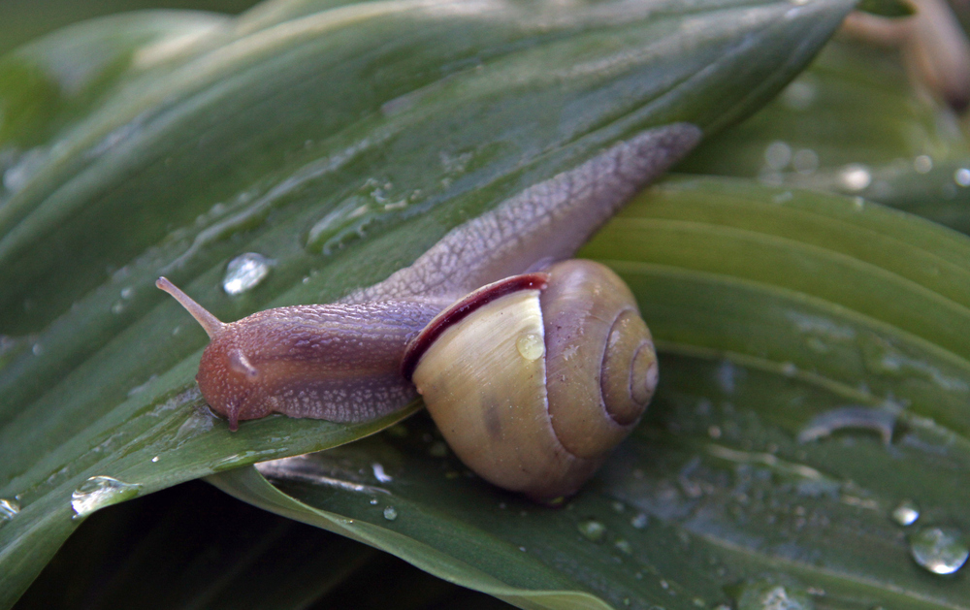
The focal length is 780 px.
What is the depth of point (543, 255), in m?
0.081
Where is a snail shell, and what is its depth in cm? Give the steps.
Pixel: (537, 376)
Endpoints: (438, 427), (642, 322)
Size in the image = √((642 − 438)² + (427 − 322)²) = 229 px
Physical size ≈ 2.0 cm
Distance = focal length × physical size ÷ size in the image = 780 × 2.0 ÷ 229 = 6.8 cm
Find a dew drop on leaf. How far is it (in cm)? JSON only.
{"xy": [101, 494], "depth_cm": 5.8}
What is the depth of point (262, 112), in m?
0.080
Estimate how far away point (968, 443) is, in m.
0.073
